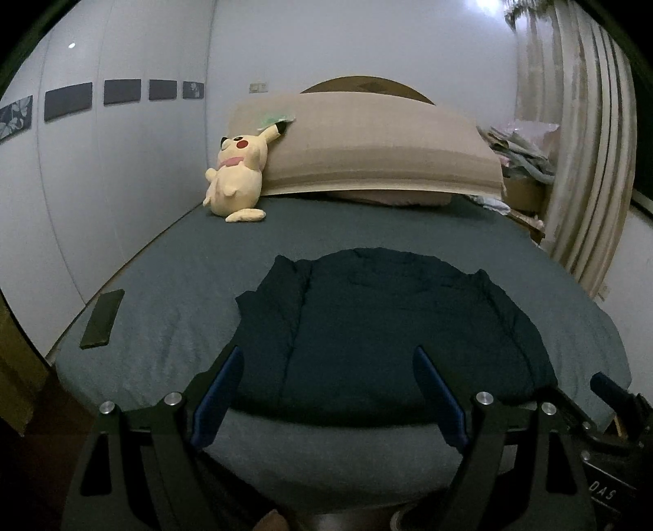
How far away does the tan headboard cushion near (380, 151) sit from the point where this was shot?
78.4 centimetres.
How far is pixel (415, 123) from where the picture was taken?
79.8 centimetres.
Find the depth of pixel (267, 438).
23.1 centimetres.
what depth is the grey-sheeted bed near (172, 323) at
36.0 centimetres.
